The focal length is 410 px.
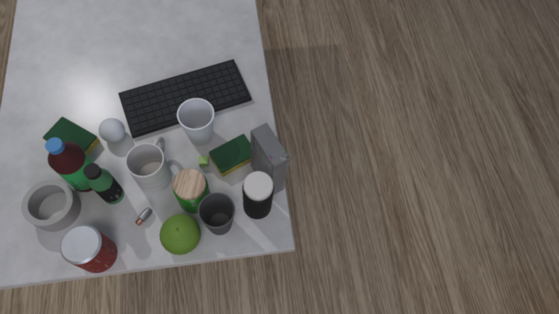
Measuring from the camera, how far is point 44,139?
924mm

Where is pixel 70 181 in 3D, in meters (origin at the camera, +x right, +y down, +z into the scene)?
(-0.434, 0.051, 0.848)

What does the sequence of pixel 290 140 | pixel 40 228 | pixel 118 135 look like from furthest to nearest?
pixel 290 140 > pixel 118 135 > pixel 40 228

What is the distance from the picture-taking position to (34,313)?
4.530 ft

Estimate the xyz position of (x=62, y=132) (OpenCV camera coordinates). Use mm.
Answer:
(-494, -56, 933)

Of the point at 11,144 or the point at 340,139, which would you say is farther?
the point at 340,139

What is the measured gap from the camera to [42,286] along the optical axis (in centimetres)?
141.8

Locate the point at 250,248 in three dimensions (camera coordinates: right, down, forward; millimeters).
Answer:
(-62, 196, 879)

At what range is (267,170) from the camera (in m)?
0.833

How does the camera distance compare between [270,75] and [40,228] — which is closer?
[40,228]

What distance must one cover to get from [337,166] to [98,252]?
1097 millimetres

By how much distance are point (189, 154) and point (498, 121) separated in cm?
147.9

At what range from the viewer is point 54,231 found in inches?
34.04

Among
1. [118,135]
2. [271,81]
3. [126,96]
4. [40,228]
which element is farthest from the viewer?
[271,81]

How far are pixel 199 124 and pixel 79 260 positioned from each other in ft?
1.306

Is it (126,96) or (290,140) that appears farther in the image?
(290,140)

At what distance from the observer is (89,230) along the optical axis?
2.505 feet

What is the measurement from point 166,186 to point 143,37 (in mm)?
441

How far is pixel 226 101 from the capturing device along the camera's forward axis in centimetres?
100.9

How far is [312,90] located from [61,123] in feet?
3.676

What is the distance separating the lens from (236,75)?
41.06 inches

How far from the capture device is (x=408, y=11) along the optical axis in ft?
6.781

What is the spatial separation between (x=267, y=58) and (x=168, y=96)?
0.960 m
